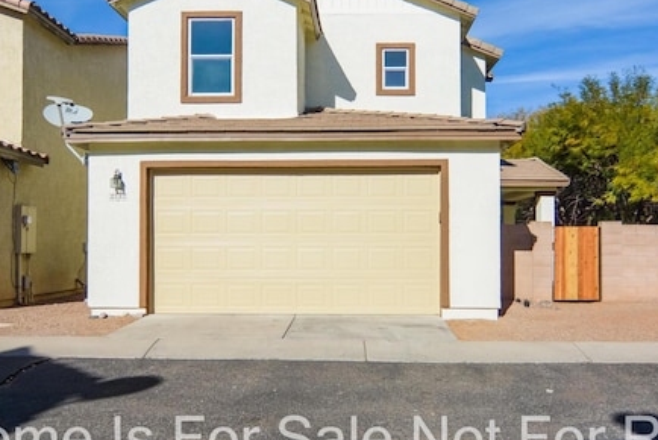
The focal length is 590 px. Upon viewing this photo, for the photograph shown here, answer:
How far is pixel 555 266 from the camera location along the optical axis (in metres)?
12.7

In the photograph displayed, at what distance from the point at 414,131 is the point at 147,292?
5.51 m

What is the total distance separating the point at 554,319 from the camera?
10.6m

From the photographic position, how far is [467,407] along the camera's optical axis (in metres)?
5.74

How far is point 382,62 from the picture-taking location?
14.0 meters

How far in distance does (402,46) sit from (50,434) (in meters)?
11.6

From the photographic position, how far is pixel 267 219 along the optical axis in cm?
1072

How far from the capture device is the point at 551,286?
12.3 metres

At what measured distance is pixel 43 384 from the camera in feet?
21.5

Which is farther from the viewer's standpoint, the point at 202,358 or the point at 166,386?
the point at 202,358

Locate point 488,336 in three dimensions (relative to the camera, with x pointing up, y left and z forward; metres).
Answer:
(-1.79, -2.47, 9.06)

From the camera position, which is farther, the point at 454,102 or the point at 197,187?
the point at 454,102

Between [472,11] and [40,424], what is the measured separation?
1252cm

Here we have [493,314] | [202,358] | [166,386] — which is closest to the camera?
[166,386]

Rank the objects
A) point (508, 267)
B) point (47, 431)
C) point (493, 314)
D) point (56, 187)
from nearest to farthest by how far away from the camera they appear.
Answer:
point (47, 431) < point (493, 314) < point (508, 267) < point (56, 187)

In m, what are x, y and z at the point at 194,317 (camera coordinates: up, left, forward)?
(-1.70, 2.32, 10.31)

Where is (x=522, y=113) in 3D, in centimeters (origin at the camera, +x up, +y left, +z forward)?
(703, -1274, 3891)

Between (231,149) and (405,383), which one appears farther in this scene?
(231,149)

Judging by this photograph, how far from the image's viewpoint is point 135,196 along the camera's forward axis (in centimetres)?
1067

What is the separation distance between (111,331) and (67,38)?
9.64m

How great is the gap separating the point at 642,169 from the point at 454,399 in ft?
60.2

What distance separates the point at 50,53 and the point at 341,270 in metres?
9.81

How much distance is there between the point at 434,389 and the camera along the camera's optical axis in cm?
636
